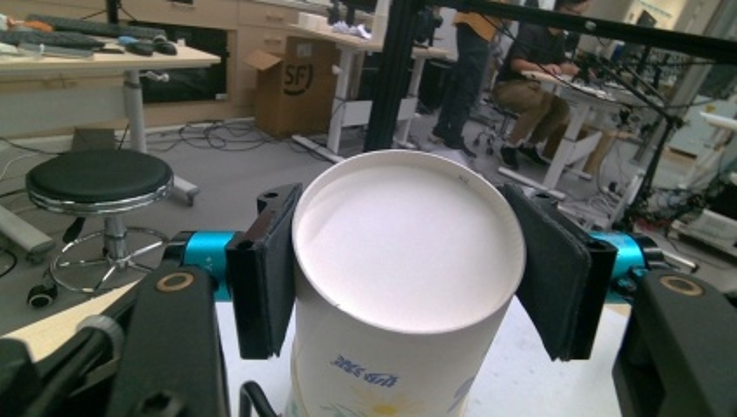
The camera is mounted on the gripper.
Prompt: Measured from the camera, is the black stool at pixel [99, 179] farther than the surface at [127, 99]?
Response: Nope.

Prompt: What's the depth to the surface at [397, 68]?
Response: About 1.30 m.

Prompt: Tell me the distance between the surface at [610, 324] and the black stool at pixel [99, 179].
Response: About 1.11 m.

Prompt: Estimate depth: the surface at [169, 211].
Response: About 1.62 m.

Prompt: Less than 0.68 m from the camera: is that where the surface at [84, 115] is?
Response: Nope.

Prompt: Does the surface at [520, 317] sit beyond the 0.8 m mark from the camera?
Response: Nope.

Prompt: How far does the camera sit from the surface at [610, 324]?
Response: About 0.48 m.

Prompt: The surface at [531, 32] closer than 2 m to the lens?
Response: Nope.

